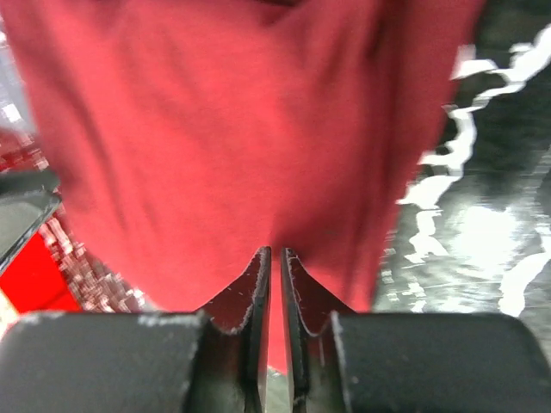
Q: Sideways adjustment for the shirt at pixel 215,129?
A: 0.028 meters left.
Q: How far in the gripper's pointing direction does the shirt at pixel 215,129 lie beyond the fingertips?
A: 0.052 meters.
